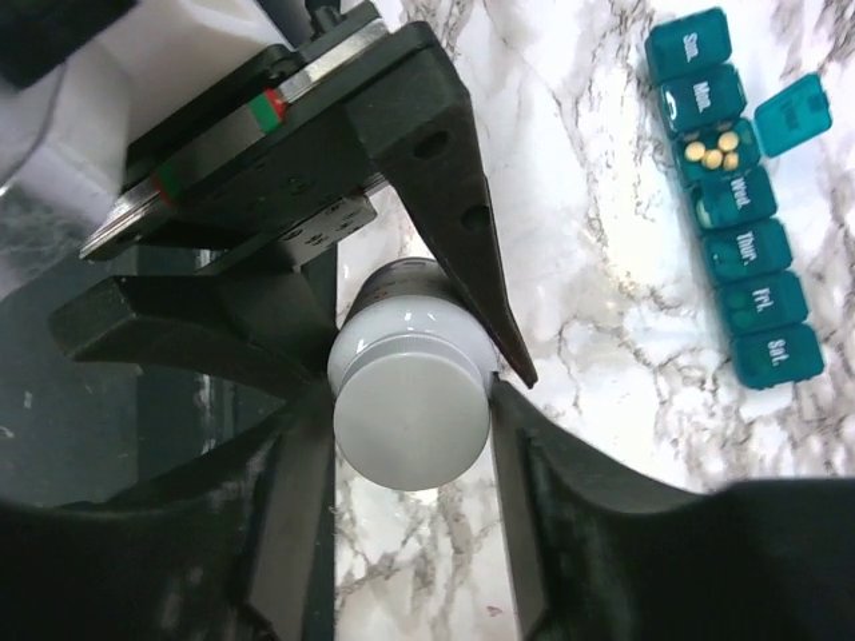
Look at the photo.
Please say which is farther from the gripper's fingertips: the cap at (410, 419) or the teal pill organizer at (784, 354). The teal pill organizer
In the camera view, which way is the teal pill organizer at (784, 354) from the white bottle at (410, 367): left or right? Right
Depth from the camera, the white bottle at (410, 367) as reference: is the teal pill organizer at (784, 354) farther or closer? Farther
